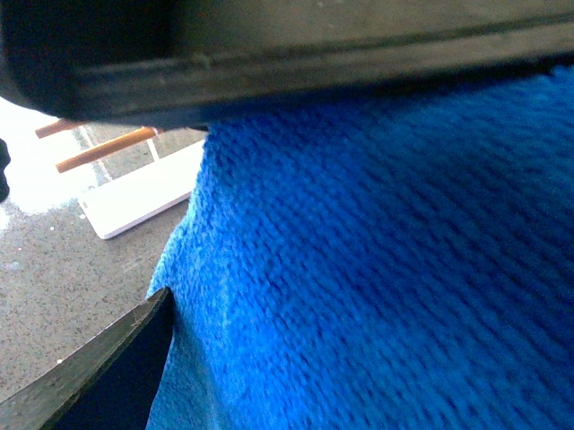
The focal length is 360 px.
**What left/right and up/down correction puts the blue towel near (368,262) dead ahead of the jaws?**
Right: 0.6 centimeters, up: 3.4 centimeters.

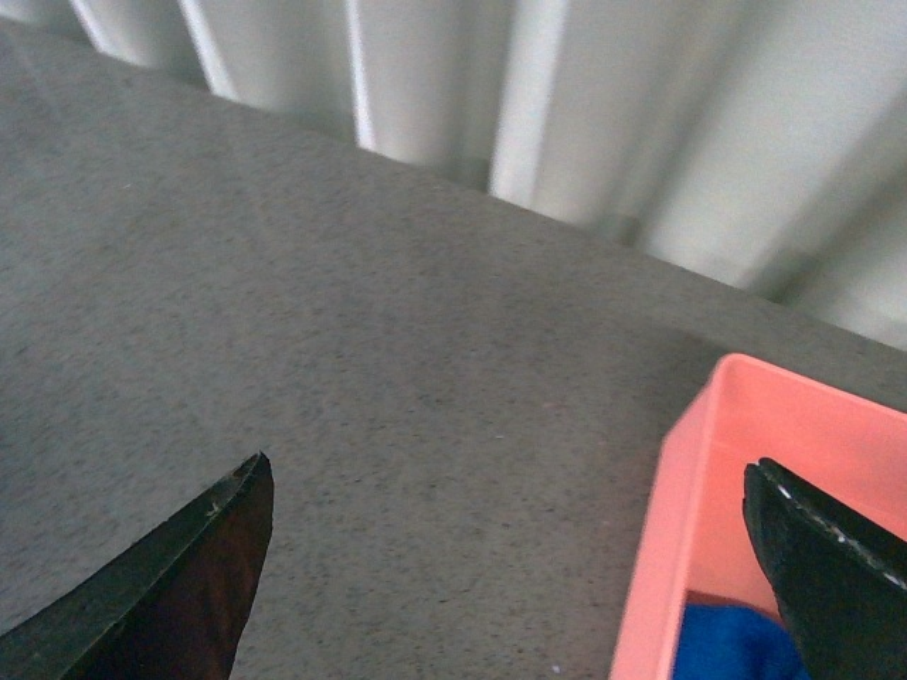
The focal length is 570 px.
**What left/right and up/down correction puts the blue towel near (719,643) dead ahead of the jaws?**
Right: 15.3 centimeters, down: 25.6 centimeters.

